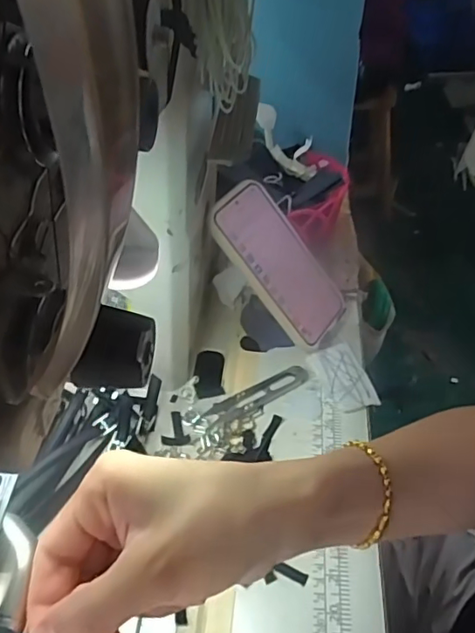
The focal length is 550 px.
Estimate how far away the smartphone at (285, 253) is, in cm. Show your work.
Edge pixels: (225, 194), (327, 333)
Real size across the line of sight ≈ 16.6 cm
Size in pixels = √((327 − 225)² + (333 − 194)²) = 172 px
Distance from the camera = focal length × real size ÷ size in pixels = 550 × 16.6 ÷ 172 = 53.1 cm
